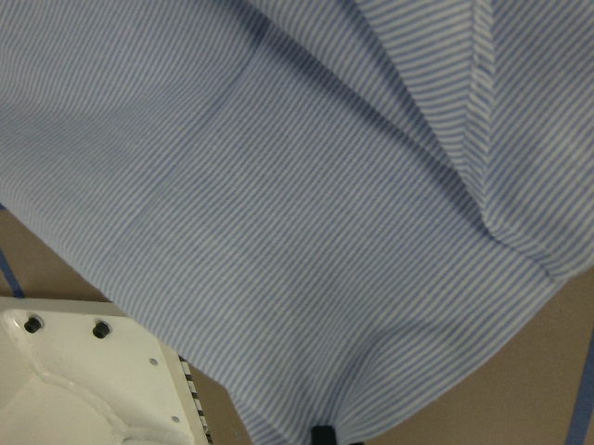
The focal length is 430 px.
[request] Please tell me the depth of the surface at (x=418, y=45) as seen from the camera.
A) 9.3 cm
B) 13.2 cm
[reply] B)
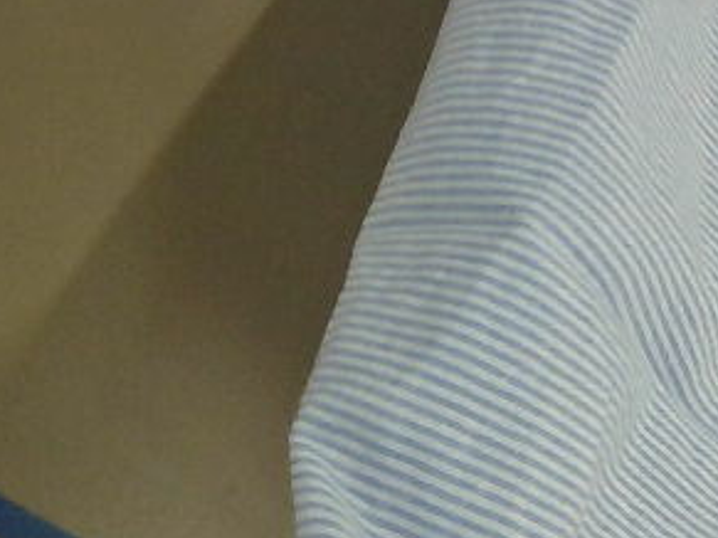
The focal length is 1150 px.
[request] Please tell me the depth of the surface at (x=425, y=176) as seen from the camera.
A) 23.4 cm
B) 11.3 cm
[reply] A)
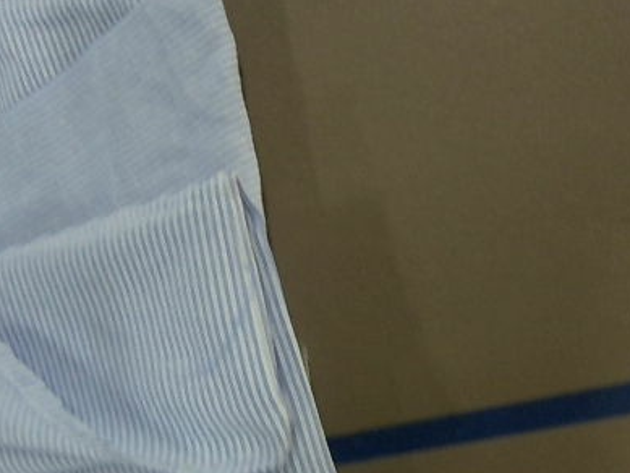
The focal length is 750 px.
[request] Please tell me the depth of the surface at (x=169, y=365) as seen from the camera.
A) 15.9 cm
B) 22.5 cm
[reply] B)
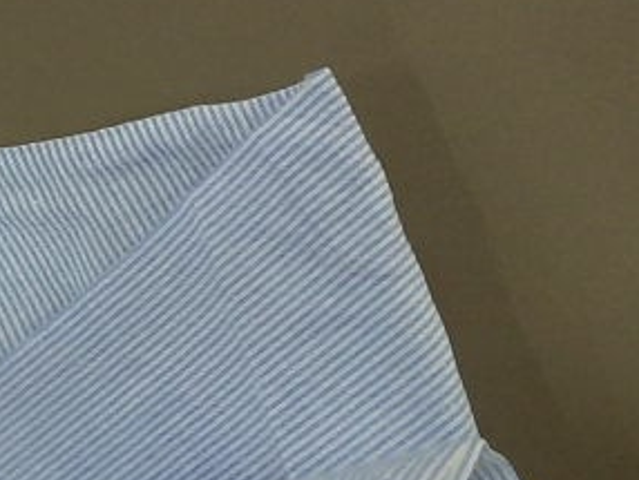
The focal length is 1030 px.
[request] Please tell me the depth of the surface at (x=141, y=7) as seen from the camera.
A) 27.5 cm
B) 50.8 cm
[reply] A)
